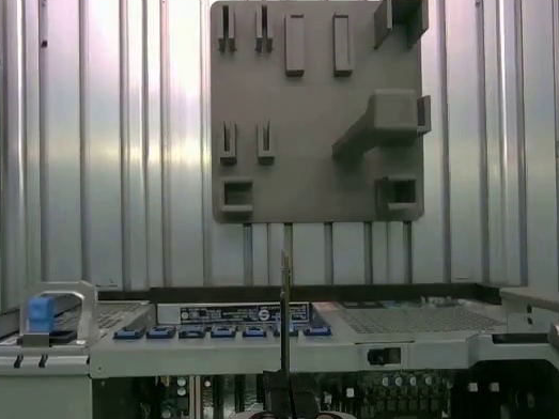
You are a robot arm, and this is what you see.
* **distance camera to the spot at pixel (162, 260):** 16.0 in
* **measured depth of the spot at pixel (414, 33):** 16.3 in
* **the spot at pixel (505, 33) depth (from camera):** 17.5 in
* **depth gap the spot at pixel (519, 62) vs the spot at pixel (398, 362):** 7.7 in
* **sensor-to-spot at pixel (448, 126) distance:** 17.1 in
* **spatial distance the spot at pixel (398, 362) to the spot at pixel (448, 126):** 10.8 in
